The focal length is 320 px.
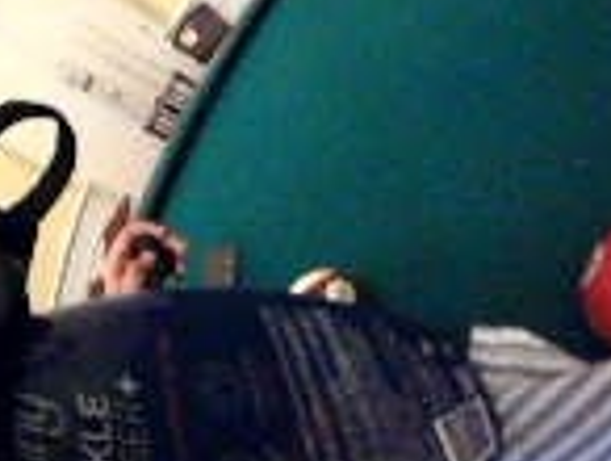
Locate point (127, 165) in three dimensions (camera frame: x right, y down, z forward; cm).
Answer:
(-142.4, -45.0, 229.6)

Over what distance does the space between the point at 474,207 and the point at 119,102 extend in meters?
2.60

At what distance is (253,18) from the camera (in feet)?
2.27

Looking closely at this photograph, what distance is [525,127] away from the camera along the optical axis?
0.607 ft

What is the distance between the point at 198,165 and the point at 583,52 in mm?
642

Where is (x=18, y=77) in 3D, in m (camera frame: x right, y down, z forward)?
(-2.175, -0.962, 1.622)

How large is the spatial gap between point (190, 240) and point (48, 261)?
2.18 m

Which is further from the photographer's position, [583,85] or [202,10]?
[202,10]

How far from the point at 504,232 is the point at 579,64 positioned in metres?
0.13

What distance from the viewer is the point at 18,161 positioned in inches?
69.71

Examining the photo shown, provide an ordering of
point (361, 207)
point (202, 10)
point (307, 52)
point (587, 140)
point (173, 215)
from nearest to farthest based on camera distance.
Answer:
1. point (587, 140)
2. point (361, 207)
3. point (307, 52)
4. point (173, 215)
5. point (202, 10)

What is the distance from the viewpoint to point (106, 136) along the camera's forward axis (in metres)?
2.14

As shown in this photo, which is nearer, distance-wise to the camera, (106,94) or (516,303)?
(516,303)

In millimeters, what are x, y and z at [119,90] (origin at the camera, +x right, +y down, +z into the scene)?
(-1446, -992, 2030)

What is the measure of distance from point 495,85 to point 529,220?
0.367 feet

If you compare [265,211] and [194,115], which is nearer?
[265,211]

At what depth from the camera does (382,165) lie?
278mm

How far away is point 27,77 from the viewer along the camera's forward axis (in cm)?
165.9

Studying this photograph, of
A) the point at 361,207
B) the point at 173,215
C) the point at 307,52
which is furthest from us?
the point at 173,215

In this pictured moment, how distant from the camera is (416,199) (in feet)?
0.80

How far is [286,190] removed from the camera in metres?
0.38

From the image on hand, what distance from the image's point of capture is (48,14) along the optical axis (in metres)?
1.52

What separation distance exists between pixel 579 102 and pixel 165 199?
29.07 inches
